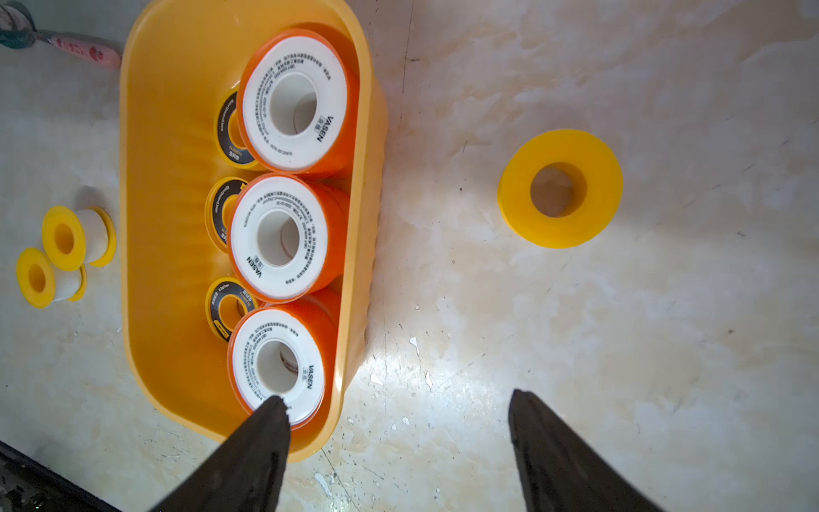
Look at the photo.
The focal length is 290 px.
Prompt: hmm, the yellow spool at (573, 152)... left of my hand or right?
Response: Right

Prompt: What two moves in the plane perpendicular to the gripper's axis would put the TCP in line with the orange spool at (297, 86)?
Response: Left by 6.2 cm, up by 9.2 cm

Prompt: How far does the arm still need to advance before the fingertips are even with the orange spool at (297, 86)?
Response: 12.5 cm

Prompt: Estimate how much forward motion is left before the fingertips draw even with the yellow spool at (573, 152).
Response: 9.2 cm

